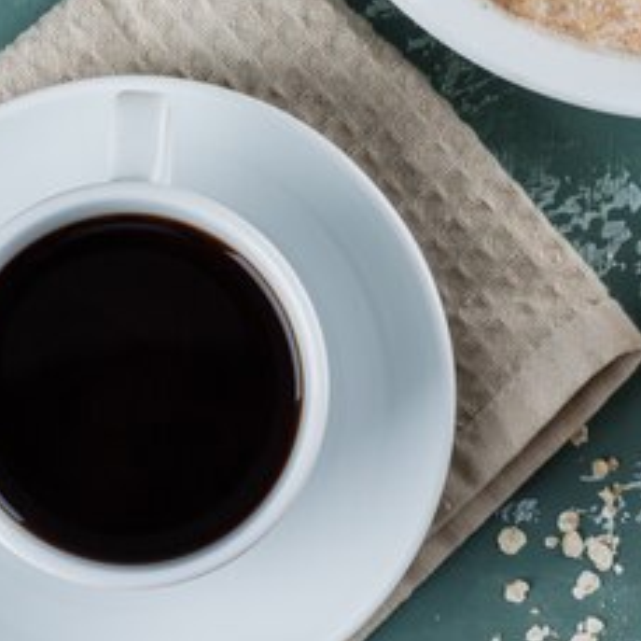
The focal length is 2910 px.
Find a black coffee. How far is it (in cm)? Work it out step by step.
Position in the image: (130, 390)
Edges: (65, 228), (194, 550)
Size in pixels = sqrt((194 - 65)^2 + (550 - 228)^2) = 347 px
Real size ≈ 7.6 cm
Distance from the camera = focal length * real size / size in pixels = 2910 * 7.6 / 347 = 63.7 cm
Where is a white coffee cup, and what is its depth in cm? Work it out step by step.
Position in the image: (99, 202)
Edges: (99, 583), (155, 96)
Size in pixels = sqrt((155 - 99)^2 + (583 - 96)^2) = 490 px
Real size ≈ 10.5 cm
Distance from the camera = focal length * real size / size in pixels = 2910 * 10.5 / 490 = 62.4 cm
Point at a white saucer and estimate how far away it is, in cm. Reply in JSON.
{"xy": [124, 622], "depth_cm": 66.1}
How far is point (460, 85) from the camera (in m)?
0.72
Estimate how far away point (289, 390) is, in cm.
64.1
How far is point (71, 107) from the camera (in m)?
0.66
